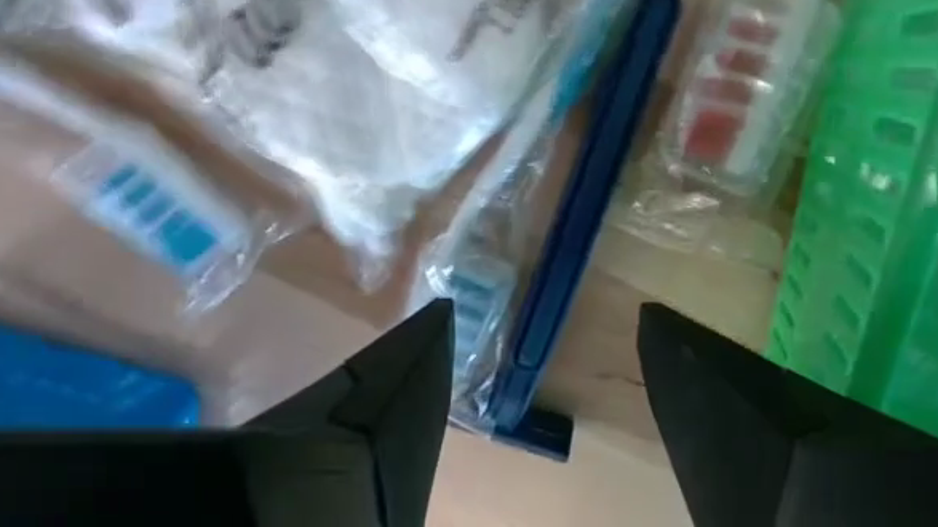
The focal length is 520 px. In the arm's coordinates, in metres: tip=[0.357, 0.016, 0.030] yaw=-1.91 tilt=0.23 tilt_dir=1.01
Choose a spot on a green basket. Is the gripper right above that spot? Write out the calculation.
Green basket: pixel (894, 312)
Where the gripper would land: (561, 308)
Offset right in the picture ≈ 0.055 m
Offset up in the picture ≈ 0.016 m
Picture right, in the arm's axes = (cos(yaw), sin(yaw)) = (cos(-1.91), sin(-1.91)) = (-0.333, -0.943)
Picture up, in the arm's axes = (-sin(yaw), cos(yaw)) = (0.943, -0.333)
Move = offset right × picture right + offset up × picture up = 0.055 × (-0.333, -0.943) + 0.016 × (0.943, -0.333) = (-0.003, -0.057) m
Target = tip + move = (0.357, 0.016) + (-0.003, -0.057) = (0.354, -0.041) m
Length of the move = √((-0.003)² + (-0.057)²) = 0.057 m
Lined up (within 0.02 m)? 0.057 ≥ 0.02, so no
